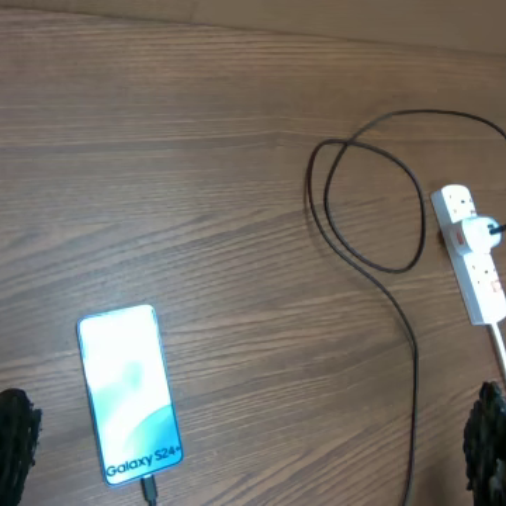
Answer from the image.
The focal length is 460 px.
What distance is the phone at (134, 413) from the camera at? [centimeters]

43.8 cm.

I'm curious how wide the phone at (134, 413) is. [centimeters]

7.3 cm.

how long the phone at (134, 413) is? [centimeters]

15.9 cm.

